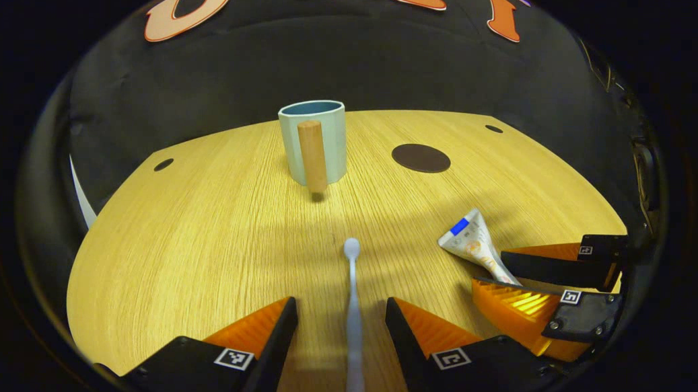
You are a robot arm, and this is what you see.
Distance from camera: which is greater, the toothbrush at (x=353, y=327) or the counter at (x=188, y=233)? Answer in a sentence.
It would be the counter.

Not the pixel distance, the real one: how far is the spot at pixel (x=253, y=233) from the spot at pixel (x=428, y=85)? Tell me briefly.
About 22.5 inches, straight-line.

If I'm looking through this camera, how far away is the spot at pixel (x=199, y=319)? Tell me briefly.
Approximately 4.8 inches.

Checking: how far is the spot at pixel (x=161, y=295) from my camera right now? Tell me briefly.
Somewhere near 5.2 inches.

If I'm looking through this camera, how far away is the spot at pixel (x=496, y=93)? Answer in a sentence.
I'd say 19.6 inches.

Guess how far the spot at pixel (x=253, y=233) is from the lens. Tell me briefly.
Roughly 8.0 inches.

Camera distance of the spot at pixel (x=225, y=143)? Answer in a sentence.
That's 15.8 inches.

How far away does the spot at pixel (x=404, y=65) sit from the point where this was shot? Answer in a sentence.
It's roughly 17.1 inches from the lens.

